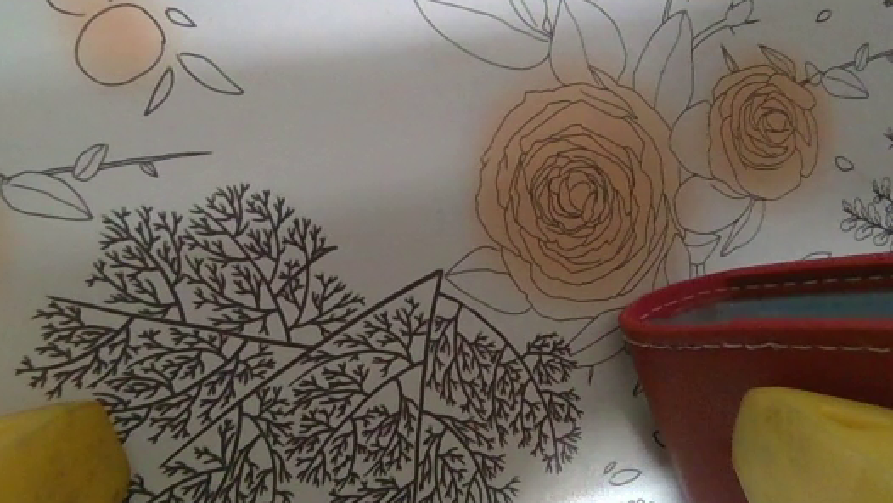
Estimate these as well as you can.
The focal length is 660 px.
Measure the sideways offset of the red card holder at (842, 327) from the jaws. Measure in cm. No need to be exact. 5 cm right
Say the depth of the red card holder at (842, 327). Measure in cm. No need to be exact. 8 cm
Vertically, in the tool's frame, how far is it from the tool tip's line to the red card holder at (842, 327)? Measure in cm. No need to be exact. 2 cm up
